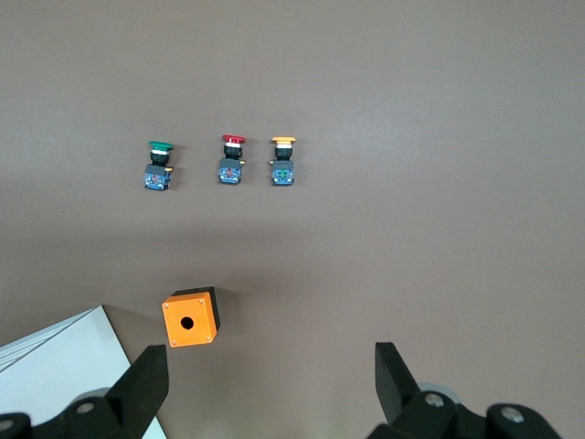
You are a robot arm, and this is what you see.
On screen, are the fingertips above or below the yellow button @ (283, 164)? below
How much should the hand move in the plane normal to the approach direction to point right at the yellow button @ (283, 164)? 0.3 cm left / 10.3 cm up
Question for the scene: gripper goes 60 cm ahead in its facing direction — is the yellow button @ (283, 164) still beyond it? no
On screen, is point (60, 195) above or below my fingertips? above
